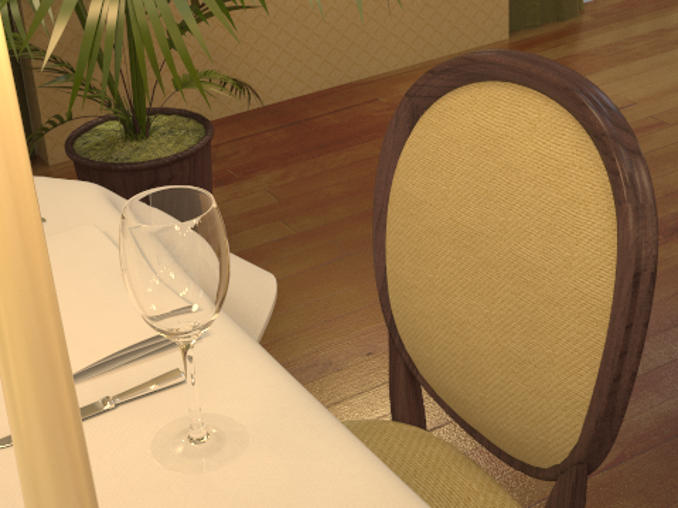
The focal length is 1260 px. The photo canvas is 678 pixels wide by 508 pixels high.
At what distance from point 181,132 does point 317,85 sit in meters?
1.05

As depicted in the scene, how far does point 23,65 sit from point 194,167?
0.88m

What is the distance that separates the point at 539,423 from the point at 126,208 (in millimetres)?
560

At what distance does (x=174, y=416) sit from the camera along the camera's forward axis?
3.68ft

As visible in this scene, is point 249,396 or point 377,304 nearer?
point 249,396

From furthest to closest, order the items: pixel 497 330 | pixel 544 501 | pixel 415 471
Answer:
pixel 544 501 > pixel 415 471 > pixel 497 330

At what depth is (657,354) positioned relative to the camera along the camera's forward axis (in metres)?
2.52

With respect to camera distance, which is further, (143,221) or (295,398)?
(295,398)

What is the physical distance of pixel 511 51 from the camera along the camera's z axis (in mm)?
1345

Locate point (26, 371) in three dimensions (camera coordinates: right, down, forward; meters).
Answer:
(-0.09, 0.03, 0.35)

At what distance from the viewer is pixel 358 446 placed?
1.08 metres

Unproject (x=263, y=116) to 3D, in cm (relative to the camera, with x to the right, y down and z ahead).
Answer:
(-23, -41, 376)

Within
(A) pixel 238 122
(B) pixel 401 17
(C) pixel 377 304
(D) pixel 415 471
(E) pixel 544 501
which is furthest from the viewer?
(B) pixel 401 17

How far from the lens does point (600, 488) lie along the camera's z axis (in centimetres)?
217

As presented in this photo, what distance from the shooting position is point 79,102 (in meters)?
3.51

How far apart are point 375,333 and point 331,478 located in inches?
63.7

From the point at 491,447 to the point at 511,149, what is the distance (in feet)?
1.21

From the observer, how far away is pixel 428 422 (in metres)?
2.37

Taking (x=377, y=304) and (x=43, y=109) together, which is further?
(x=43, y=109)

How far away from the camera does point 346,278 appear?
113 inches

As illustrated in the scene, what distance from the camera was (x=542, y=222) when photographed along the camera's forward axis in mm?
1288

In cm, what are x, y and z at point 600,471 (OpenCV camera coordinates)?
(45, 38, 221)

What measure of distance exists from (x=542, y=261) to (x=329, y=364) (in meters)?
1.30
